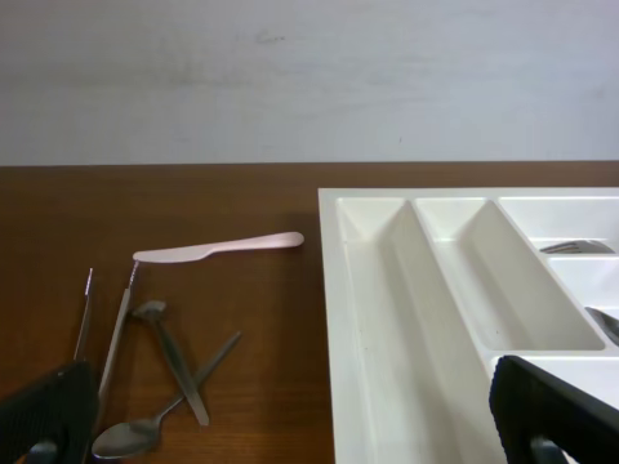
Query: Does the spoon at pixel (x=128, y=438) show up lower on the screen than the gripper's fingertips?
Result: yes
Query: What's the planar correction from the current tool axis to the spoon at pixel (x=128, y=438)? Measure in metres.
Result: left by 0.105, then down by 0.157
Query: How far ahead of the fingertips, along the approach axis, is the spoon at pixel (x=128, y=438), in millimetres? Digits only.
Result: 105
